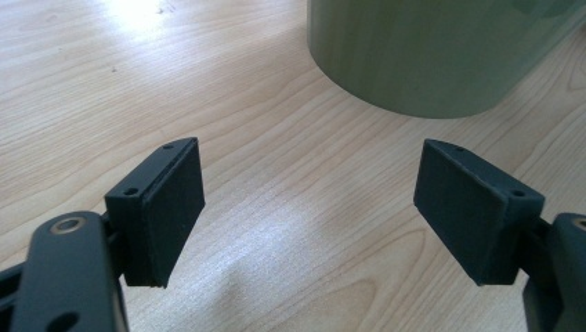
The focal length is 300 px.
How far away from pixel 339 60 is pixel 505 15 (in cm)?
9.0

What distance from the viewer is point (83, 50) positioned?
0.218 metres

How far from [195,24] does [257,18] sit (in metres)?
0.052

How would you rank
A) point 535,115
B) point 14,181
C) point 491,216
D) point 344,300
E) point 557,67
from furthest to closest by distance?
point 557,67 > point 535,115 > point 14,181 > point 344,300 > point 491,216

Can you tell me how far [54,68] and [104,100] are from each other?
0.171 feet

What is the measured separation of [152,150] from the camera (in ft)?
0.564

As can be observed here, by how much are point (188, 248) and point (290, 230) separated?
5.0cm

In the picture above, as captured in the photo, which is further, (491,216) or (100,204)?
(100,204)

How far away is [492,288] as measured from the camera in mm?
139

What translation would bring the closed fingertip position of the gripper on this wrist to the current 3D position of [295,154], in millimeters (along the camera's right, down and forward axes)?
(-3, -2, 68)

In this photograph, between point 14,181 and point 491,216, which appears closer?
point 491,216

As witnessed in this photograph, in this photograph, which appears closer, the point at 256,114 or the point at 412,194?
the point at 412,194

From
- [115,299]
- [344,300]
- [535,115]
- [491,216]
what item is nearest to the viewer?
[115,299]

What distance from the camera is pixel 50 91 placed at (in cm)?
19.4

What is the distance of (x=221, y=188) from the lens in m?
0.161

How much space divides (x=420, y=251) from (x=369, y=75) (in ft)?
0.350

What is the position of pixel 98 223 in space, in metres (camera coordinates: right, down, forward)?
(-0.045, 0.013, 0.069)

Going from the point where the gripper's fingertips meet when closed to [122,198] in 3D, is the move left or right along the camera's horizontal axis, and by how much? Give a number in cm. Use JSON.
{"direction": "left", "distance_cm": 4.5}

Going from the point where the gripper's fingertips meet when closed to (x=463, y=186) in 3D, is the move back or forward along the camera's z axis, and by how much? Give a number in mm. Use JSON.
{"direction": "back", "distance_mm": 23}

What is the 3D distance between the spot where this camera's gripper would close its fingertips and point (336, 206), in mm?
60

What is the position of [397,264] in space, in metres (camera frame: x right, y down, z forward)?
(0.050, 0.047, 0.143)

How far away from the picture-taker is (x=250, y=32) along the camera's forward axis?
0.794ft

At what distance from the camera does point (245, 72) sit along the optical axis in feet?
0.701

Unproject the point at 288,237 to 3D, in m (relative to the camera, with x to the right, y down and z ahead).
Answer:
(-0.002, 0.035, 0.148)

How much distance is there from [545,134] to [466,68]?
8.5 centimetres

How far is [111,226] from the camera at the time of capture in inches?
2.88

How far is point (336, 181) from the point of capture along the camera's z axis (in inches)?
6.58
